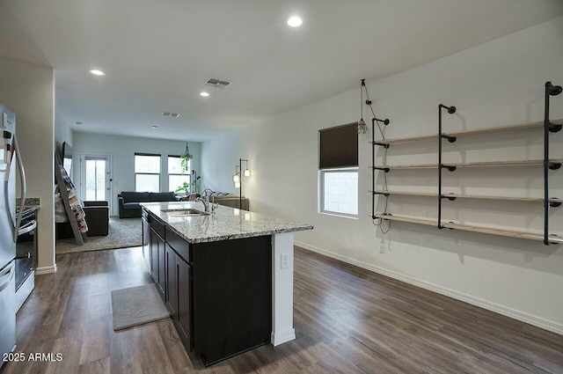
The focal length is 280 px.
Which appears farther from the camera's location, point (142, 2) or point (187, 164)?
point (187, 164)

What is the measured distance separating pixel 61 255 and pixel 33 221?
158cm

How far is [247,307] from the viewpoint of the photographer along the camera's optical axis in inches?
82.4

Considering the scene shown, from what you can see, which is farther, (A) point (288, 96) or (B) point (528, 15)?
(A) point (288, 96)

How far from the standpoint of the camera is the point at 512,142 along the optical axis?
264cm

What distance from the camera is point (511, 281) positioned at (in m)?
2.66

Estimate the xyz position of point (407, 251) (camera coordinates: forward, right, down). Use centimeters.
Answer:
(350, 156, 79)

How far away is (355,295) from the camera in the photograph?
310cm

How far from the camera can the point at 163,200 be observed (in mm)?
9328

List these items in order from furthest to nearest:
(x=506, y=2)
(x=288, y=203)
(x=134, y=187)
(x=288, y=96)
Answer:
(x=134, y=187), (x=288, y=203), (x=288, y=96), (x=506, y=2)

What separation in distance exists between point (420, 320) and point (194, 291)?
2.02 m

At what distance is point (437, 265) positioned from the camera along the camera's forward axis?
3205mm

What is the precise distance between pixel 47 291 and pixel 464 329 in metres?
4.20

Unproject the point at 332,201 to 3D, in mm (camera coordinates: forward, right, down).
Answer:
(4730, 846, 236)

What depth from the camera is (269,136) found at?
6168 mm

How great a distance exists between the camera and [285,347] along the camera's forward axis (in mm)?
2154

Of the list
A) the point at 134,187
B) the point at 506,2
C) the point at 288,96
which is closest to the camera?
the point at 506,2

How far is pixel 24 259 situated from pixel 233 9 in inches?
132

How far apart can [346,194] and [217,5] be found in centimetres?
312

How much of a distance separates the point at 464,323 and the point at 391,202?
5.08 feet

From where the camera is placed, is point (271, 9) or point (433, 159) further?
point (433, 159)

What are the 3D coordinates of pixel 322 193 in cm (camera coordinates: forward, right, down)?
(486, 70, 11)

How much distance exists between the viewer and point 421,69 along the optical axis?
332 cm
